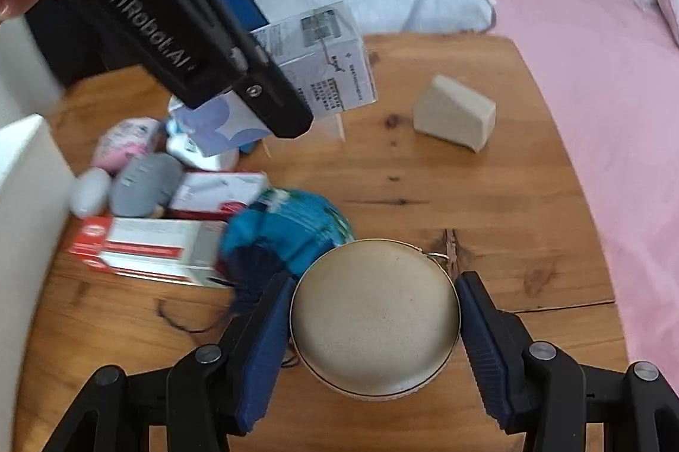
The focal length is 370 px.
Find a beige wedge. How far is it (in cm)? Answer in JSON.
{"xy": [455, 115], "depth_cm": 25.1}
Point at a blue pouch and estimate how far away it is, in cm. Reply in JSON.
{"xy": [292, 228], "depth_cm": 19.1}
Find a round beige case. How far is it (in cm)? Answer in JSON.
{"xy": [375, 317], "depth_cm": 10.4}
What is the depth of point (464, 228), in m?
0.228
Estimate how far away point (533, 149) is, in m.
0.269
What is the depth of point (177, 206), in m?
0.232
